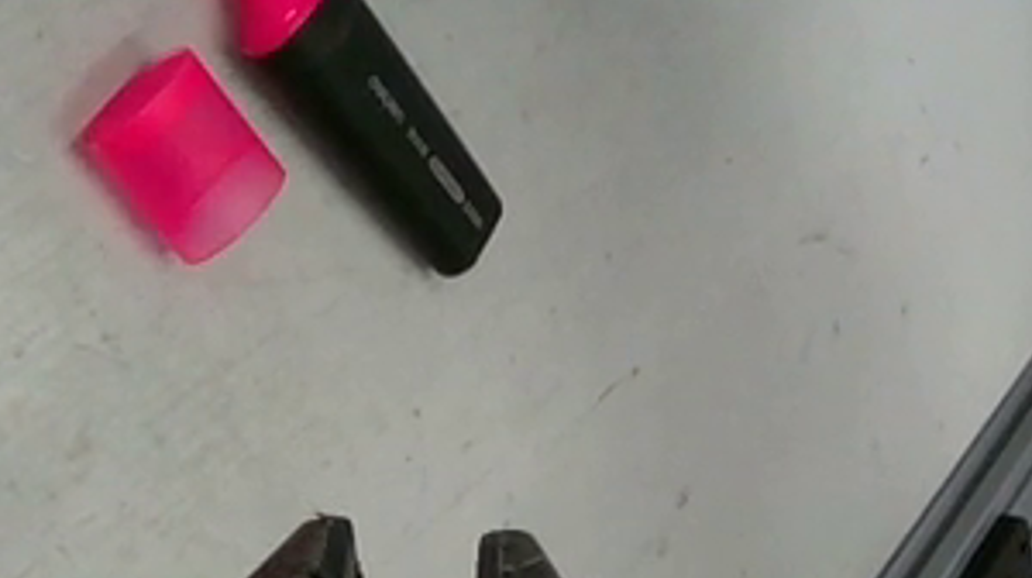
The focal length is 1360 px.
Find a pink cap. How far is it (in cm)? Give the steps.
Position in the image: (170, 139)
Endpoints: (125, 89), (245, 227)
Apparent size = √((245 - 125)² + (227 - 89)²) = 183 px
Actual size ≈ 3.2 cm
Depth = focal length × actual size / apparent size = 1360 × 3.2 / 183 = 23.8 cm
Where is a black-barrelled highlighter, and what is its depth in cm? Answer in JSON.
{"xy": [318, 36], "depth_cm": 25.9}
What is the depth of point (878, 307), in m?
0.482
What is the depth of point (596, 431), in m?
0.366
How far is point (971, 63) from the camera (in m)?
0.513
